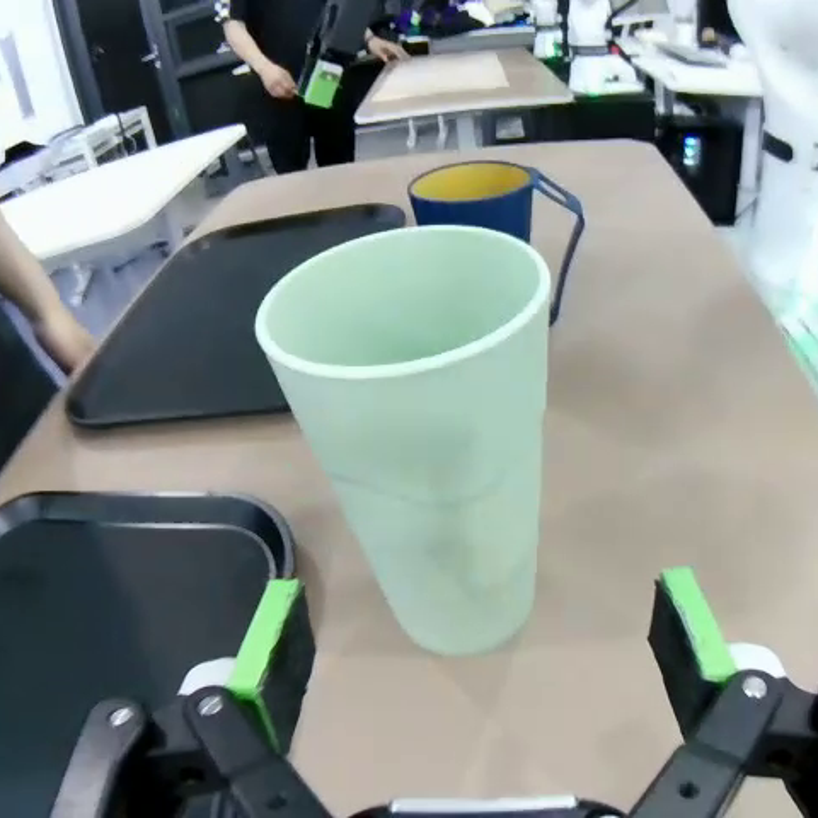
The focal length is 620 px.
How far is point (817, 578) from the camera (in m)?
0.262
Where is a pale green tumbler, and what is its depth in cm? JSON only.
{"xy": [416, 443], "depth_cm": 16.3}
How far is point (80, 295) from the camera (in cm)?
286.2
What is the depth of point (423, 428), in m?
0.159
